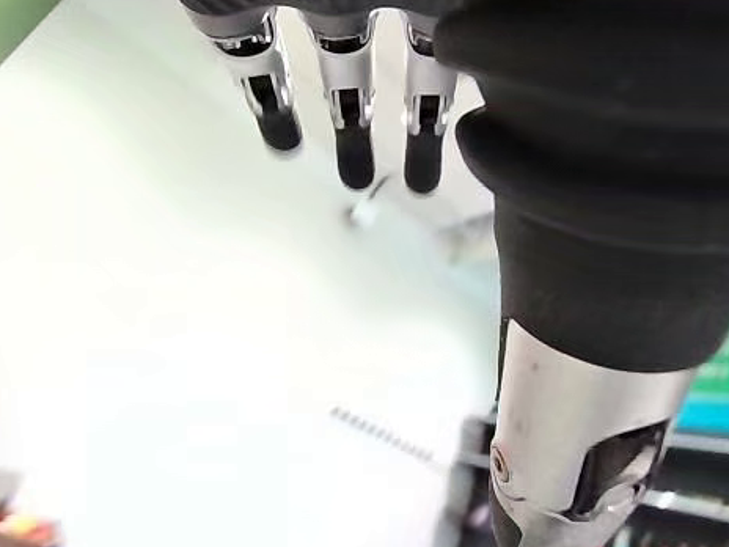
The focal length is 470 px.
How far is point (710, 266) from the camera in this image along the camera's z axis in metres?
0.060

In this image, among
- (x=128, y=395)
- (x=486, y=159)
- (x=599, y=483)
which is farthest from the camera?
(x=128, y=395)

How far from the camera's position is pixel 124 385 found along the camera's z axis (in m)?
1.787

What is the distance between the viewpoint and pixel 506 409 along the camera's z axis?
99 millimetres

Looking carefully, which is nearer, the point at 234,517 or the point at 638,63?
the point at 638,63

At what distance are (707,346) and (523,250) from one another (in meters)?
0.040

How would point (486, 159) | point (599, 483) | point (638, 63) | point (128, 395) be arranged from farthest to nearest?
point (128, 395), point (599, 483), point (486, 159), point (638, 63)

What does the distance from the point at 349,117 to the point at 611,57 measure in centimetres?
13.0

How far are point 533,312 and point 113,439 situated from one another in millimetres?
1993

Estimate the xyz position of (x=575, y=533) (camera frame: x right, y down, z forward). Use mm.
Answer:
(51, 63, 111)

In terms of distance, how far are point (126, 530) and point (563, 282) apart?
6.827 ft

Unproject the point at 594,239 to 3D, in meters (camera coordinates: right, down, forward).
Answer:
(0.030, -0.004, 0.060)

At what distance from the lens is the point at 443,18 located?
0.200 ft

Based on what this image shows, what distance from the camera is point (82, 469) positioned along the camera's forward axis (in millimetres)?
1698

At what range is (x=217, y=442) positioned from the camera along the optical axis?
1.911 metres

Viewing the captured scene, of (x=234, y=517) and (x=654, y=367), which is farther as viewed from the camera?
(x=234, y=517)

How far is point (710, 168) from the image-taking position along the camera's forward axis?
0.172 ft

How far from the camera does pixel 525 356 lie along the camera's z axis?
0.082 metres

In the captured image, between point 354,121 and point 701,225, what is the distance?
13.2 cm

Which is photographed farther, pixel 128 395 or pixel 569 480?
pixel 128 395

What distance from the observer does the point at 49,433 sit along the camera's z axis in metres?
1.665

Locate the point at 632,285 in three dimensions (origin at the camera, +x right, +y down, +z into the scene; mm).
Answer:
(37, 2, 63)
